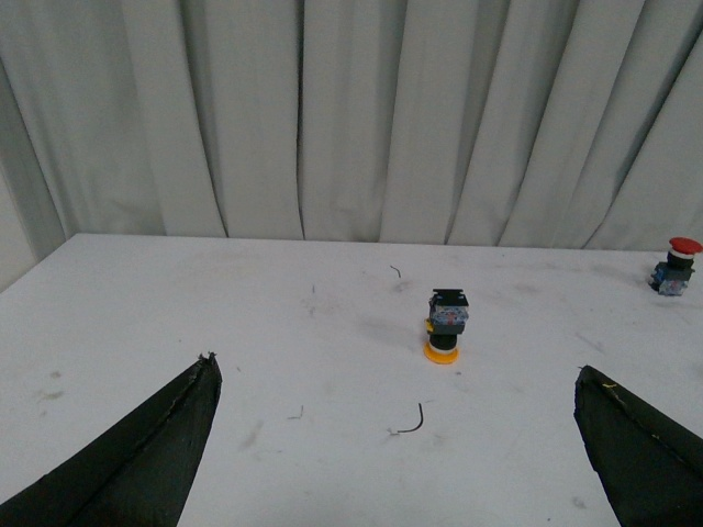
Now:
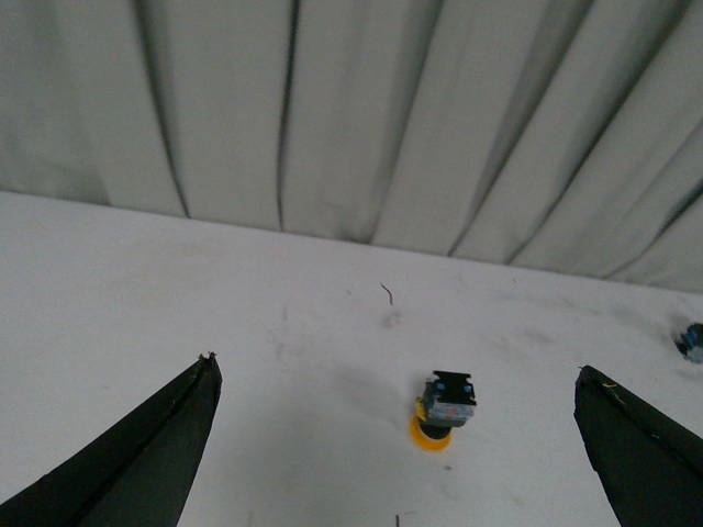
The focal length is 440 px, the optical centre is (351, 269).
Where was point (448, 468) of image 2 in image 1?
[458, 373]
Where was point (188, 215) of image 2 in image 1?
[228, 235]
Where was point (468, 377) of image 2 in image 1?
[461, 292]
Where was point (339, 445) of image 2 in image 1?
[367, 364]
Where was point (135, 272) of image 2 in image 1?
[192, 274]
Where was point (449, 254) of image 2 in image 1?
[445, 242]
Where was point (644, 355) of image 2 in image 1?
[622, 294]
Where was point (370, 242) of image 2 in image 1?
[378, 240]
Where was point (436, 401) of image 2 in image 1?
[437, 306]
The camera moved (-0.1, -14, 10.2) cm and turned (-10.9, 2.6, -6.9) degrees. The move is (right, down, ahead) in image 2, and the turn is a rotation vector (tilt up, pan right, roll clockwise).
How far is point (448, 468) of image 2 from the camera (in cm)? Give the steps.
Same point in image 1: (458, 373)
Lens distortion: small
Corrected for the turn = (458, 373) rotated by (10.9, -2.6, 6.9) degrees = (427, 297)
Disparity in y = 297 − 468 = -171 px
Pixels from centre = 297 − 269 = 28 px
Depth = (focal length × move down − pixels from centre × move ahead) / disparity = (440 × (-14) − 28 × 10.2) / (-171) = (-6160 − 285.6) / (-171) = -6445.6 / (-171) = 37.7 cm
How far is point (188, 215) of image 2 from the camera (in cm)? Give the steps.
Same point in image 1: (228, 235)
Lens distortion: small
Corrected for the turn = (228, 235) rotated by (10.9, -2.6, 6.9) degrees = (212, 131)
Disparity in y = 131 − 215 = -84 px
Pixels from centre = 131 − 269 = -138 px
Depth = (focal length × move down − pixels from centre × move ahead) / disparity = (440 × (-14) − (-138) × 10.2) / (-84) = (-6160 − (-1407.6)) / (-84) = -4752.4 / (-84) = 56.6 cm
